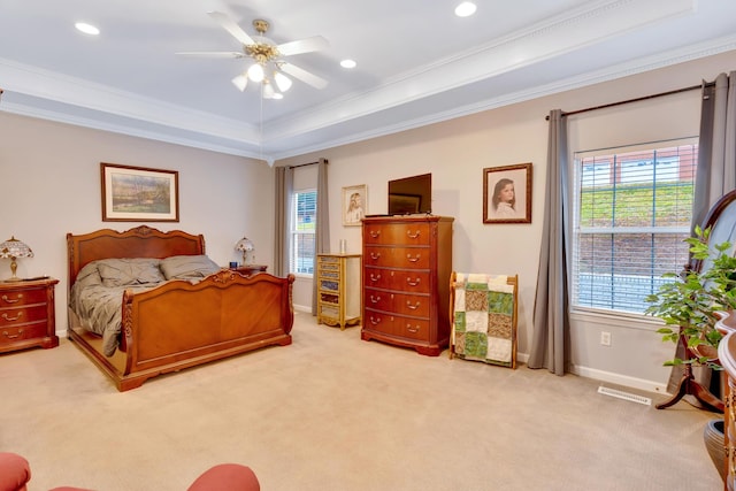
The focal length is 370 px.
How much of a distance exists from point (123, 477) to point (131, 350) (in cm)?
127

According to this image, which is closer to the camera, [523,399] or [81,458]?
[81,458]

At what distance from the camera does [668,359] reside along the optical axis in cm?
294

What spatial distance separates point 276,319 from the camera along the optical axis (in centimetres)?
411

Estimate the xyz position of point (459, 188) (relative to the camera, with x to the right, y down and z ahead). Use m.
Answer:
(1.03, -0.65, 4.13)

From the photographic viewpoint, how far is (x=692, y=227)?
9.08ft

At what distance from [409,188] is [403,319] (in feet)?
4.97

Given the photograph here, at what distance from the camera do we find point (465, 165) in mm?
4074

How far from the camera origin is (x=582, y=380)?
3.23 meters

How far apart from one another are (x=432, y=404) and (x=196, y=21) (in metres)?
3.47

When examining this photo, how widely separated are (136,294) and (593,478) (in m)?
3.35

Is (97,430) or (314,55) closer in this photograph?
(97,430)

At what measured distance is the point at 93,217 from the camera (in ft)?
15.1

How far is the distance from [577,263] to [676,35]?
1.88 metres

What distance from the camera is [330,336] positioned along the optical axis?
459cm

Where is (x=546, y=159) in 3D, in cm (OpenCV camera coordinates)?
(168, -81, 345)

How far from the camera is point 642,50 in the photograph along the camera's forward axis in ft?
9.25

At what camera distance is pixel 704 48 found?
273 cm

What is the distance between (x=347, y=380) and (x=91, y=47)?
3.72 m

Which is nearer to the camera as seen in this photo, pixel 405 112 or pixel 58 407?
pixel 58 407

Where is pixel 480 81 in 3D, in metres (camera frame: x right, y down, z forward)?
(1.03, -1.50, 3.35)

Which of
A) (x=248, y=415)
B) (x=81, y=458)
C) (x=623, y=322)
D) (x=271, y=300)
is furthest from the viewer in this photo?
(x=271, y=300)

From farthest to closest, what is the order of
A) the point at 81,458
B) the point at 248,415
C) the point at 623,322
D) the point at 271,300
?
the point at 271,300
the point at 623,322
the point at 248,415
the point at 81,458
